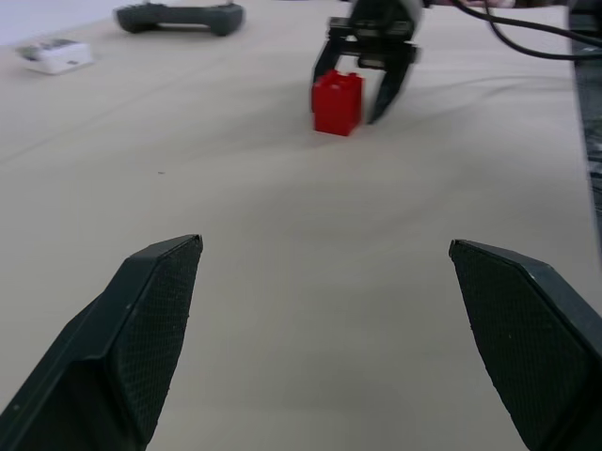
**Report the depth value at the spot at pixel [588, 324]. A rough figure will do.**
61 millimetres

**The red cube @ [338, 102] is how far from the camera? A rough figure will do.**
296 millimetres

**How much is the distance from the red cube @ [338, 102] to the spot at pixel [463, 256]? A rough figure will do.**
227 millimetres

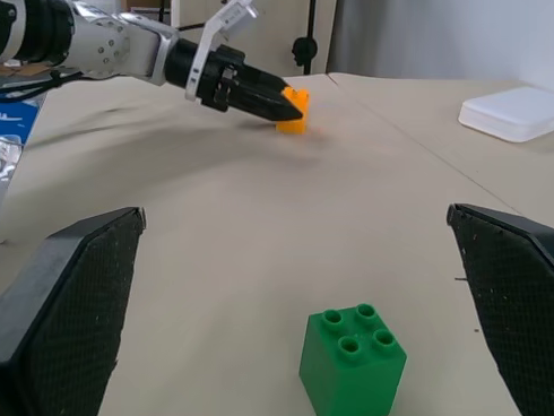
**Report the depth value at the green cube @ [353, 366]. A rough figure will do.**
171 millimetres

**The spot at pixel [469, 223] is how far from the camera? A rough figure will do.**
95 millimetres

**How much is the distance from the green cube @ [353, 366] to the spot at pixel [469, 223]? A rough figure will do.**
96 millimetres

